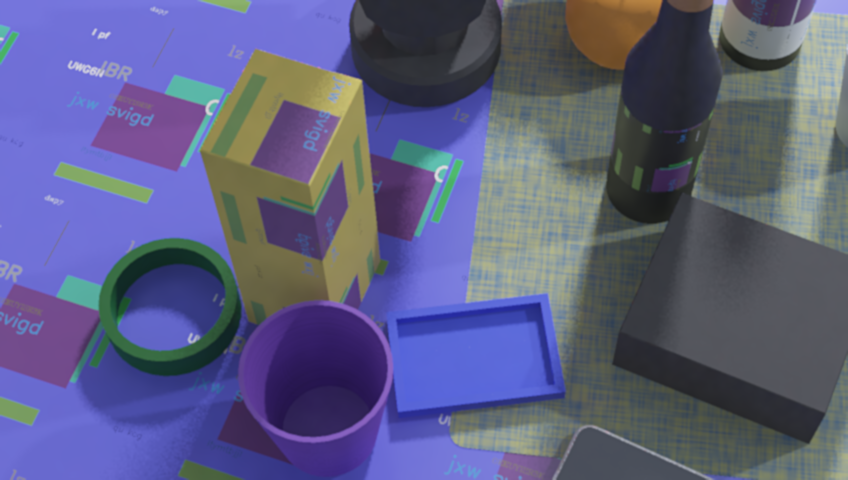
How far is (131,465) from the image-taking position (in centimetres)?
93.5

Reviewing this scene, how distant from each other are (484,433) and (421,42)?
0.281 m

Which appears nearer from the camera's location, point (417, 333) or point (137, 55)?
point (417, 333)

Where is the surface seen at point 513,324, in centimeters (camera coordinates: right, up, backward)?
(5.9, -5.6, -97.3)

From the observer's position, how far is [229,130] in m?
0.805

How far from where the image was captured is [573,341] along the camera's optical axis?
97.0 cm

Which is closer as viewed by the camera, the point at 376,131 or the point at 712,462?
the point at 712,462

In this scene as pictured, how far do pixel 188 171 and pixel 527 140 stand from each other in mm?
242

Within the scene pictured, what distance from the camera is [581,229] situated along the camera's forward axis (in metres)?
1.011

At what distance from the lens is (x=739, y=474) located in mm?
922

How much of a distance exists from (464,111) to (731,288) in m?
0.245

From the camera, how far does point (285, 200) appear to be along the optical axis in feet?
2.662

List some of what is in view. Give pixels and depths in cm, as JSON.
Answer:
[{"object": "cup", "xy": [318, 384], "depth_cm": 95.1}, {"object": "box", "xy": [741, 318], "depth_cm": 92.0}]

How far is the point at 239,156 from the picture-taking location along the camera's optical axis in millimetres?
796

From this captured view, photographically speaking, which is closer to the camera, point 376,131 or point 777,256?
point 777,256

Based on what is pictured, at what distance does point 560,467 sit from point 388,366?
0.453ft

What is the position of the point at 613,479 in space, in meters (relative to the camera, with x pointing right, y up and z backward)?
(0.118, -0.149, -0.914)

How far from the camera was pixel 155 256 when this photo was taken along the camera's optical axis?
0.991 metres
